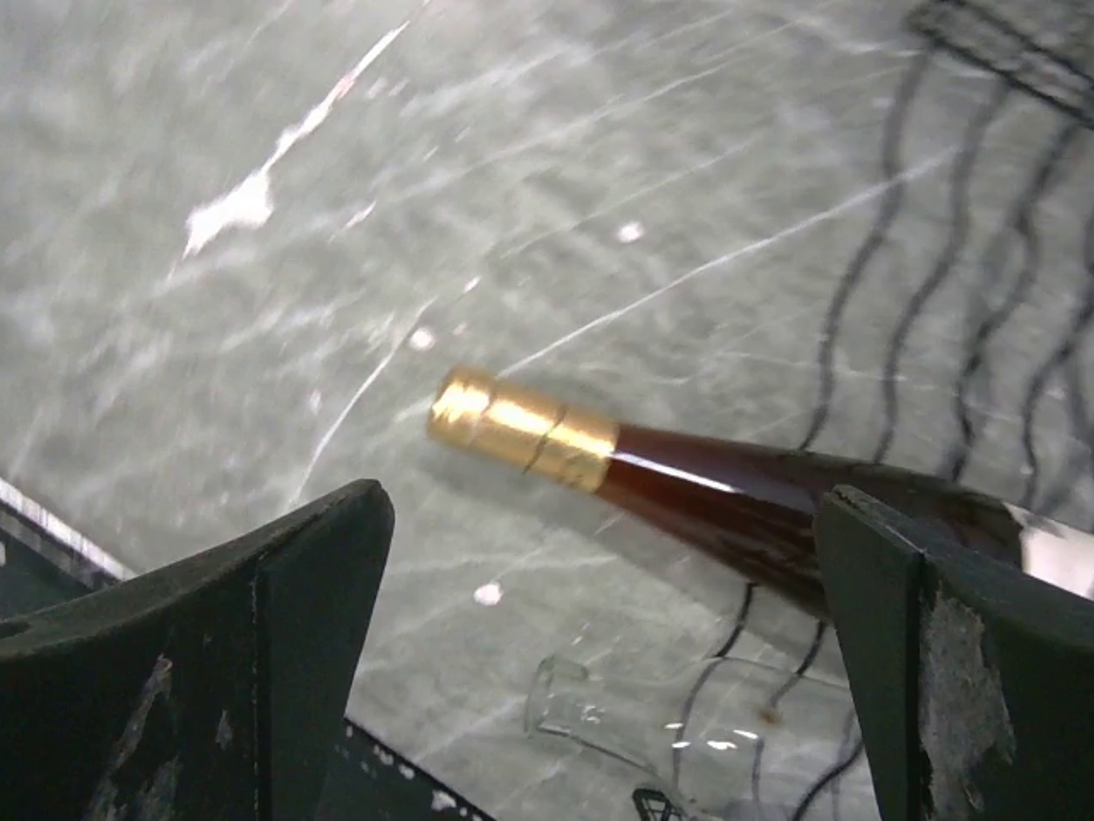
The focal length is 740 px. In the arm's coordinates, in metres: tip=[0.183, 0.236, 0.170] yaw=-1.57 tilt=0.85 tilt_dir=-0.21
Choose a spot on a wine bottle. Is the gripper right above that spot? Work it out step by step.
Wine bottle: pixel (749, 496)
Spot straight below the gripper: (545, 448)
Error right in the image ≈ 0.073 m
Error up in the image ≈ -0.019 m
Image right, in the arm's axes = (cos(yaw), sin(yaw)) = (cos(-1.57), sin(-1.57)) = (0.001, -1.000)
Image up, in the arm's axes = (-sin(yaw), cos(yaw)) = (1.000, 0.001)
Move = error right × image right + error up × image up = 0.073 × (0.001, -1.000) + (-0.019) × (1.000, 0.001) = (-0.019, -0.073) m
New position = tip + move = (0.183, 0.236) + (-0.019, -0.073) = (0.164, 0.163) m
Distance to move = √((-0.019)² + (-0.073)²) = 0.075 m
Lined up (within 0.02 m)? 0.075 ≥ 0.02, so no
